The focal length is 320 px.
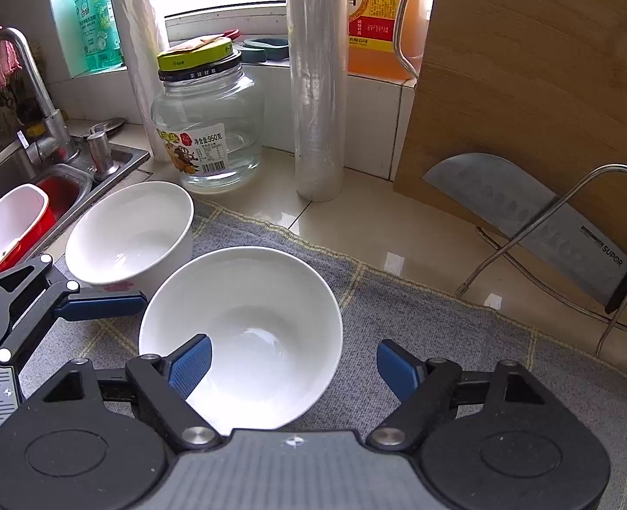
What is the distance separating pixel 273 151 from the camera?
0.371 metres

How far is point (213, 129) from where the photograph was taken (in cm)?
26.0

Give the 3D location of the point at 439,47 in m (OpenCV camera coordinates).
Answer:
(0.084, -0.134, 0.166)

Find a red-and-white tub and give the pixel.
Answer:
(10, 225)

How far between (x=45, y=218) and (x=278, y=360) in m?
0.353

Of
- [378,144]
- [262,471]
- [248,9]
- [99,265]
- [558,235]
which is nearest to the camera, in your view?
[262,471]

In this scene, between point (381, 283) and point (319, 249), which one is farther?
point (319, 249)

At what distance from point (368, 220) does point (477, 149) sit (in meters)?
0.125

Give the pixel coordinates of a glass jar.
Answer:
[206, 134]

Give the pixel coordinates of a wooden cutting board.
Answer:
[545,77]

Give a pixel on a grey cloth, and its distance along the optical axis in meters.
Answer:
[458, 343], 0.205 meters

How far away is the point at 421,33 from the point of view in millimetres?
235

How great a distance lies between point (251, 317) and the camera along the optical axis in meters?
0.206

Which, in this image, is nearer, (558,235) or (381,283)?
(558,235)

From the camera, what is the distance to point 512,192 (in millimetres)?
178

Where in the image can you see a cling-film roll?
(319, 99)

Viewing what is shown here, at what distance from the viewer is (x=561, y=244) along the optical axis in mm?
172

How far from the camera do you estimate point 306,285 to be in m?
0.181

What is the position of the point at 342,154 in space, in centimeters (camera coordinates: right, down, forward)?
(2.7, -9.1, 28.2)

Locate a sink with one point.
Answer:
[15,173]

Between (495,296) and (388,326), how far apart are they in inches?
3.78

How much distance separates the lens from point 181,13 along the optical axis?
41.0 centimetres

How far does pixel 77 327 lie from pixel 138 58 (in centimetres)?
28.0
